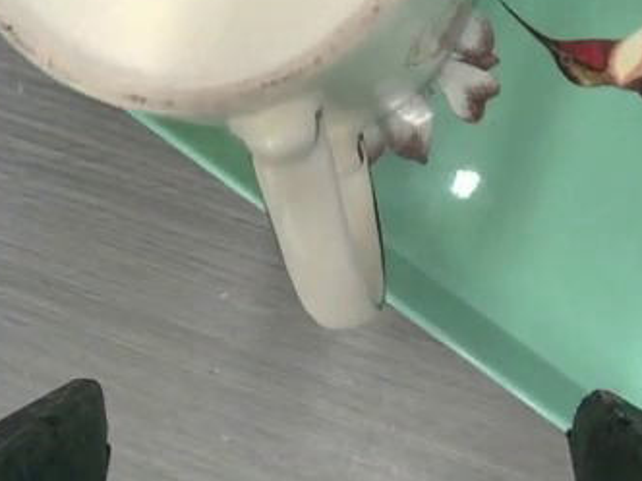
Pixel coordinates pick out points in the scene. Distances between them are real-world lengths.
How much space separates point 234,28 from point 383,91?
0.183 ft

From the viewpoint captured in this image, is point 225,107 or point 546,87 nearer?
point 225,107

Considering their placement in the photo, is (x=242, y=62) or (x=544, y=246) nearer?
(x=242, y=62)

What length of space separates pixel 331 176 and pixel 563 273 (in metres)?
0.113

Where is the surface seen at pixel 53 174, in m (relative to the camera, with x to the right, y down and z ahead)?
(-0.089, -0.022, 0.286)

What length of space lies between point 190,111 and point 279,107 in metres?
0.016

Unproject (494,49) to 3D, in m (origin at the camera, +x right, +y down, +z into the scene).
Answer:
(0.052, -0.056, 0.251)

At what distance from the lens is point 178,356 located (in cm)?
28.3

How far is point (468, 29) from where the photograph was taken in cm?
25.2

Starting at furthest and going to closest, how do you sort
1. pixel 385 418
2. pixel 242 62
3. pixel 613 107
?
pixel 385 418 → pixel 613 107 → pixel 242 62

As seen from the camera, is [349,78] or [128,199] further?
[128,199]

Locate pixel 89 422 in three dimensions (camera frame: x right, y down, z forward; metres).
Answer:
(-0.038, 0.030, 0.138)

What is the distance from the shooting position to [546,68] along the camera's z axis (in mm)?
248

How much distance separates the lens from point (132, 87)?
0.157 m

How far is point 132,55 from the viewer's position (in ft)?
0.512

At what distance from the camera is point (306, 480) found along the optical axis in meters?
0.277

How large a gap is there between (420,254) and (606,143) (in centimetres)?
6.4

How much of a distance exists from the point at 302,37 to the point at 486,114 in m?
0.115

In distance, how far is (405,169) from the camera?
0.259 meters

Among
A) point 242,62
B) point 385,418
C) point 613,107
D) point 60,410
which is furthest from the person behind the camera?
point 385,418

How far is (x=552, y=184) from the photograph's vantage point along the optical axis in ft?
0.823

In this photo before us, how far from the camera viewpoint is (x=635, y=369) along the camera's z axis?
25.1 cm

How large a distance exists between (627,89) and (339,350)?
4.68 inches
